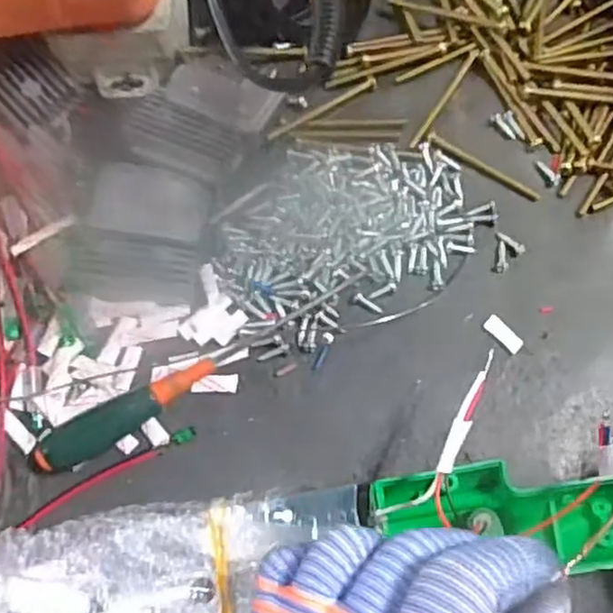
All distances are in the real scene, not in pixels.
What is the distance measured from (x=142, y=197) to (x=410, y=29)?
0.145 metres

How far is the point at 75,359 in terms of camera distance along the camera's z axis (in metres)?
0.314

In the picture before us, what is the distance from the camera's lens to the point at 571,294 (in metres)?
0.300

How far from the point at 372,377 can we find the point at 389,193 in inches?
3.26

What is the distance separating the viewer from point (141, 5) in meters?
0.314

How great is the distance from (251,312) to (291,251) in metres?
0.032

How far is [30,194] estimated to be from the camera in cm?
33.8

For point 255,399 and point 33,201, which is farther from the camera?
point 33,201

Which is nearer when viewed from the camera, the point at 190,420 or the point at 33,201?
the point at 190,420

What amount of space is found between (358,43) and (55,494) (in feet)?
0.793

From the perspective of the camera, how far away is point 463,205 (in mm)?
316

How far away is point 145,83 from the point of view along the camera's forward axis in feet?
1.155

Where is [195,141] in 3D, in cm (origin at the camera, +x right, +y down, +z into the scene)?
(-4.5, -6.8, 32.8)

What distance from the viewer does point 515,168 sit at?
1.054 feet

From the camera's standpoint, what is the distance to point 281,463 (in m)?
0.292

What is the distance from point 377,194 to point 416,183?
19mm

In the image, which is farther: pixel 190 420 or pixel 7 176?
pixel 7 176

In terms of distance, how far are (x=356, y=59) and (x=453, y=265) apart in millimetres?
106

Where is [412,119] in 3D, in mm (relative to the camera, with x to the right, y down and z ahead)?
(51, -83, 333)

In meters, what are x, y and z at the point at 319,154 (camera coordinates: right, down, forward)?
(0.008, -0.065, 0.328)

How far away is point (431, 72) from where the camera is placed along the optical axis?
33.9 centimetres
